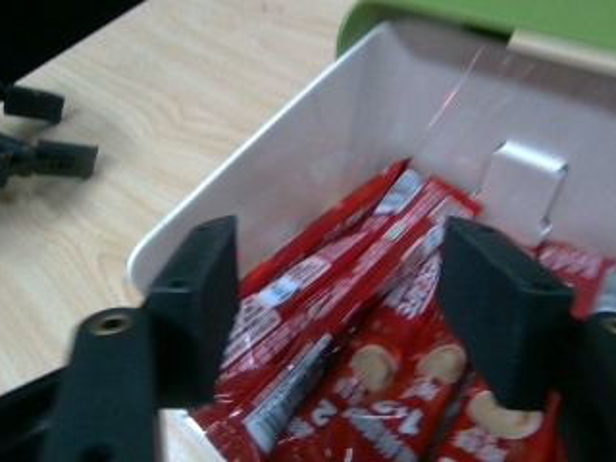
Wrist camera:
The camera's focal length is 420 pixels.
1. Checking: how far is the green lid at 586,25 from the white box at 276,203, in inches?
4 in.
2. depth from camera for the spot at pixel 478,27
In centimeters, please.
14 cm.
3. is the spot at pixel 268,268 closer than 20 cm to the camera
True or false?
True.
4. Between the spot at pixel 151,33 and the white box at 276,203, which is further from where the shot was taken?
The spot at pixel 151,33.
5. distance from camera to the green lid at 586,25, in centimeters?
12 cm.
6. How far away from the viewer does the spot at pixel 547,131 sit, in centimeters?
15 cm.
